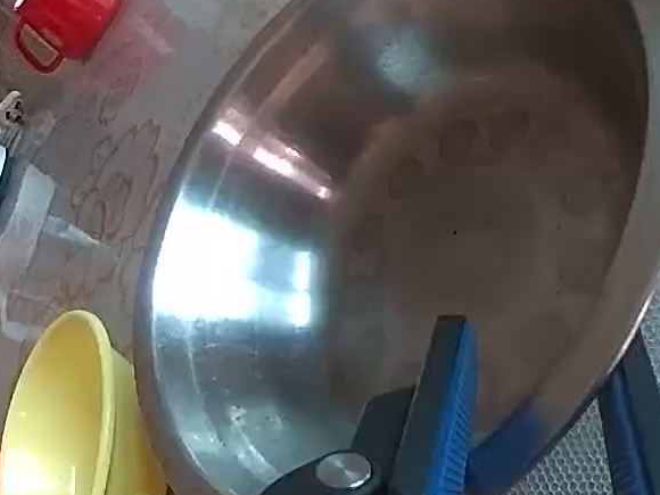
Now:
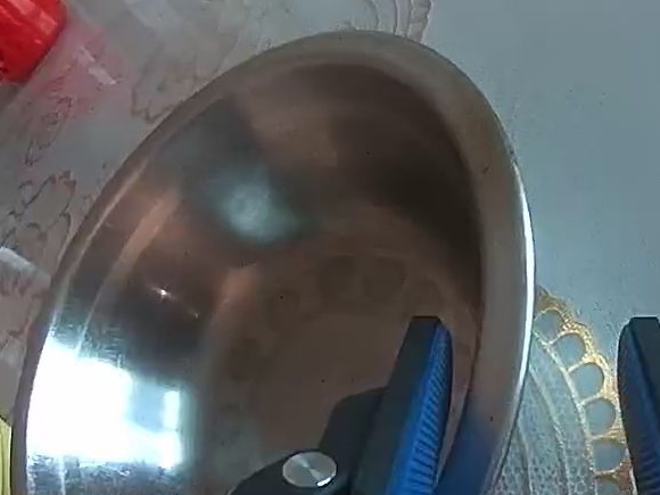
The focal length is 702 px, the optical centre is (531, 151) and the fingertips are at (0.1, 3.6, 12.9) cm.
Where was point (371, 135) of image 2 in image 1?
out of view
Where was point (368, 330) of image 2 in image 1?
[497, 178]
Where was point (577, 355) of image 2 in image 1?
out of view
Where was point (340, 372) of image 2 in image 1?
[472, 222]
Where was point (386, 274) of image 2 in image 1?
[510, 126]
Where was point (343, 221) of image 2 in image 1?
[463, 83]
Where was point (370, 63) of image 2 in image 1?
out of view
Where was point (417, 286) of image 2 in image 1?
[542, 130]
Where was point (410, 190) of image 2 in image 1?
[534, 38]
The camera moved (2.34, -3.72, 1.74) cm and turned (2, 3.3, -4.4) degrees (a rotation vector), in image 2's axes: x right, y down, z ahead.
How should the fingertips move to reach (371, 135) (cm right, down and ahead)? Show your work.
Same point in image 1: out of view, so can't triangulate
Depth by eye: about 17.4 cm
Right of the camera = (x - centre x) * depth / focal length = (371 - 531) * 17.4 / 702 = -4.0 cm
Down from the camera = (y - centre y) * depth / focal length = (135 - 151) * 17.4 / 702 = -0.4 cm
From the fingertips = (right, down, depth) - fingertips = (-4.0, -0.4, 17.4) - (0.1, 3.6, 12.9) = (-4.1, -4.0, 4.5) cm
If I closed now, would that point be between the fingertips? no
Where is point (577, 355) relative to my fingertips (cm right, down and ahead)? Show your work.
Same point in image 1: out of view, so can't triangulate
Depth by eye: about 16.1 cm
Right of the camera = (x - centre x) * depth / focal length = (577 - 531) * 16.1 / 702 = 1.1 cm
Down from the camera = (y - centre y) * depth / focal length = (355 - 151) * 16.1 / 702 = 4.7 cm
From the fingertips = (right, down, depth) - fingertips = (1.1, 4.7, 16.1) - (0.1, 3.6, 12.9) = (1.0, 1.1, 3.2) cm
If I closed now, would that point be between the fingertips? no
